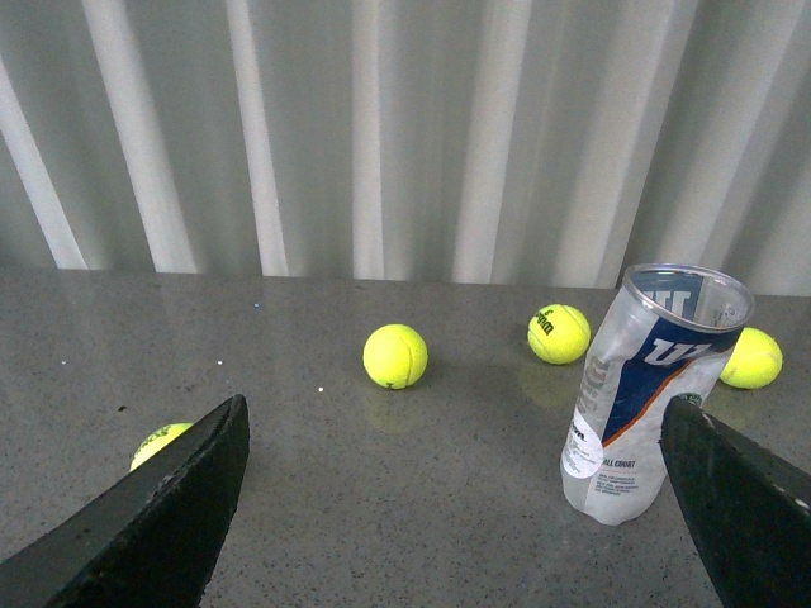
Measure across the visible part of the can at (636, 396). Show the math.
Actual size ~ 21.3 cm
Endpoints: (579, 511), (701, 267)
Apparent size = sqrt((701 - 579)**2 + (511 - 267)**2) = 273 px
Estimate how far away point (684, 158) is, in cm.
66.5
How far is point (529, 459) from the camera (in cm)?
46.1
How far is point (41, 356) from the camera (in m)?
0.57
